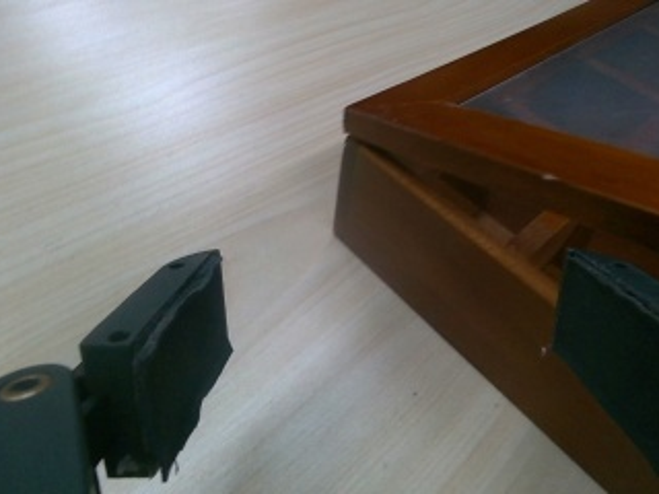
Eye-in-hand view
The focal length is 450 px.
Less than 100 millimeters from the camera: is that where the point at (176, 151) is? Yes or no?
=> no
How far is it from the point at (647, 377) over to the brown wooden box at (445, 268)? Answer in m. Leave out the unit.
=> 0.079
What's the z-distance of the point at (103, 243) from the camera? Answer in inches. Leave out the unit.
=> 7.0
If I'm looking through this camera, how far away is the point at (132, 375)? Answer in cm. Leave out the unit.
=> 6.4
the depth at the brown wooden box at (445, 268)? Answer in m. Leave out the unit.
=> 0.145
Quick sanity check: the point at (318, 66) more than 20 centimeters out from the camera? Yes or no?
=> yes
